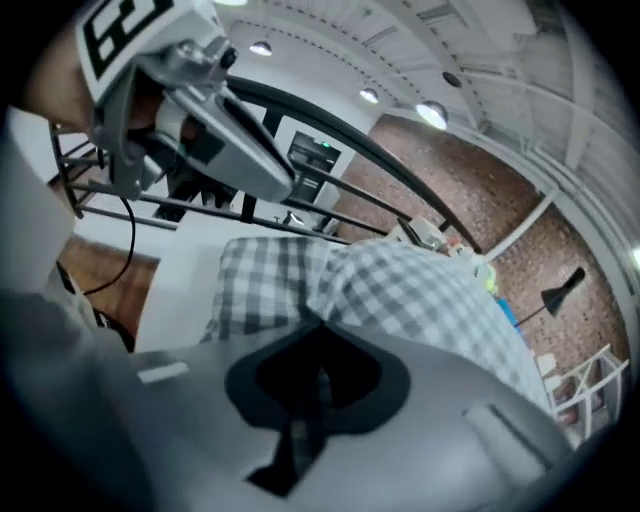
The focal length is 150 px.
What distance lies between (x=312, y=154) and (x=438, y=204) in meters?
5.720

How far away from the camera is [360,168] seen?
5.122m

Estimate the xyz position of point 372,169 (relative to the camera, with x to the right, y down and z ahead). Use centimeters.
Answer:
(167.0, -263.8, 452.6)

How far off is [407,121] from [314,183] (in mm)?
4057

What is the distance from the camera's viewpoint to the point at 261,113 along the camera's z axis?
358.2 centimetres

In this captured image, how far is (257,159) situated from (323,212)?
2.436ft

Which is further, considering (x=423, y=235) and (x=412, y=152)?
(x=412, y=152)

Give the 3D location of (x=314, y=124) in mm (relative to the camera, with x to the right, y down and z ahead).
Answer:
(-27, -451, 454)

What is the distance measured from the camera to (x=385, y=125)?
13.658 ft

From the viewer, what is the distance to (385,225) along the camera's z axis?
3.526 meters

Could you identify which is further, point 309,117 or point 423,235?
point 423,235

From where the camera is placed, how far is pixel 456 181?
218.3 cm

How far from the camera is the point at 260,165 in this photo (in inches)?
3.16

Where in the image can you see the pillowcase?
(399, 290)

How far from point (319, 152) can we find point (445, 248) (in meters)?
5.993

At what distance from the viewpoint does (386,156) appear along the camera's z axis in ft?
1.906

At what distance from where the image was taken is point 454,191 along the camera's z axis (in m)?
2.222
